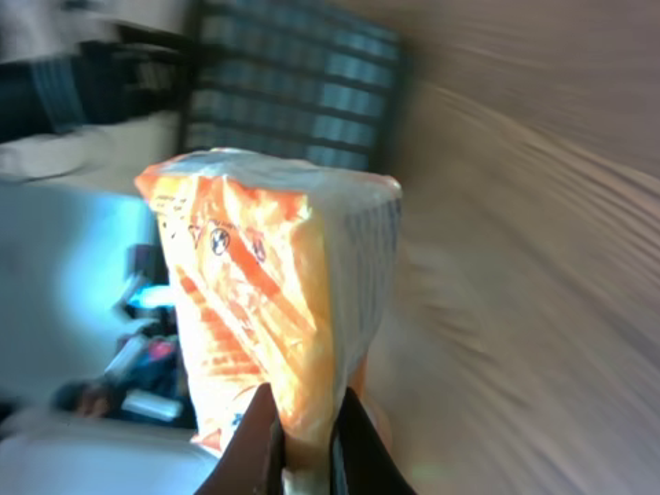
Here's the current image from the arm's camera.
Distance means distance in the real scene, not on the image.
**Question:** Pixel (591, 107) to pixel (574, 382), how far?
**Answer:** Pixel (591, 107) and pixel (574, 382) sit about 17.9 cm from each other.

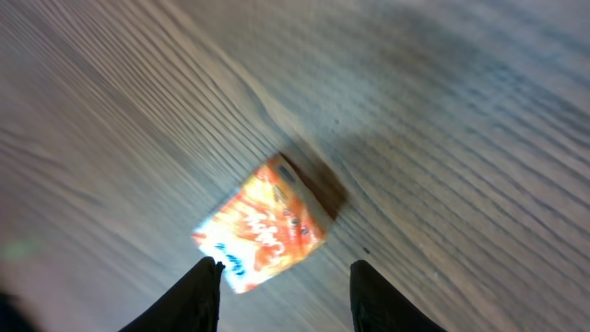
**Question:** Pixel (159, 313) to pixel (108, 134), how far?
**Answer:** Pixel (159, 313) and pixel (108, 134) sit about 20.0 cm from each other.

